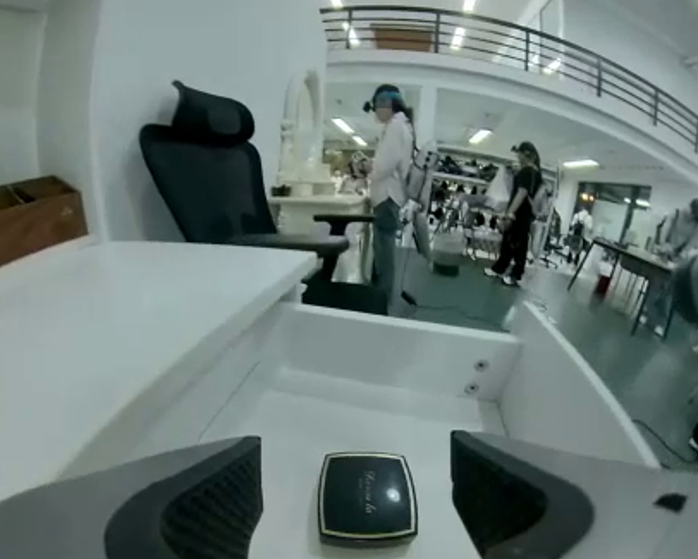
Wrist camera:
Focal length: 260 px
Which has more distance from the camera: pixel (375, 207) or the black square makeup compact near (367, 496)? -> pixel (375, 207)
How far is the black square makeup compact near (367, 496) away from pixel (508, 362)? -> 189 millimeters
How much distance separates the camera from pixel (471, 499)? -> 59 millimeters
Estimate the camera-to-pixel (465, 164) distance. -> 3811 millimeters
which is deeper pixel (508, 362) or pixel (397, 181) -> pixel (397, 181)
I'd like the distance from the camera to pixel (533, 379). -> 184 millimeters
